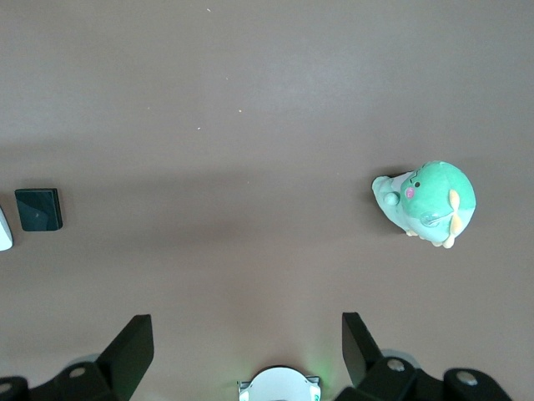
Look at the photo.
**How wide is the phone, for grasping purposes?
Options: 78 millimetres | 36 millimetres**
78 millimetres

